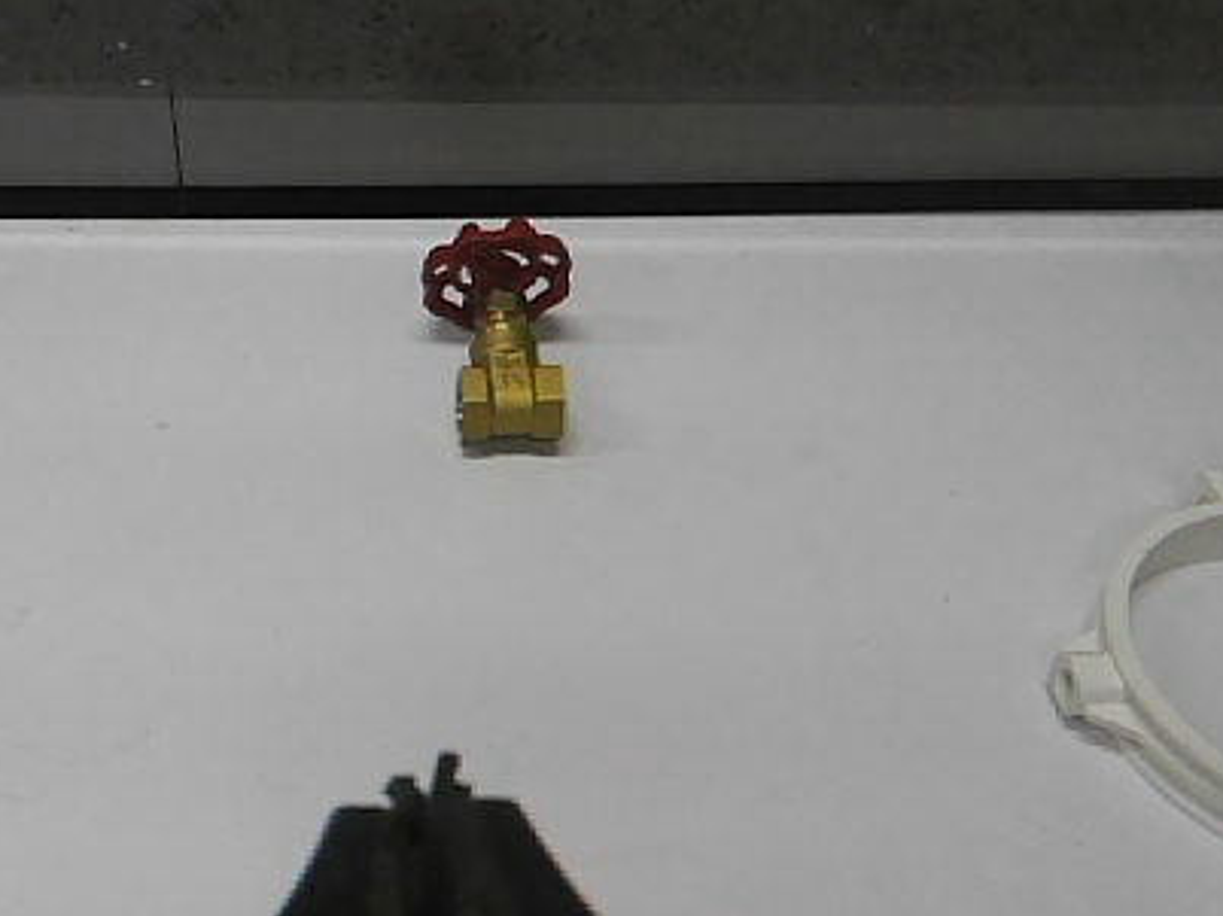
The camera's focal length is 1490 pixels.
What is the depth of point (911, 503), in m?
0.480
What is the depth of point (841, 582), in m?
0.456
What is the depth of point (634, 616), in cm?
44.4
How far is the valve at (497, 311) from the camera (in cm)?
51.1
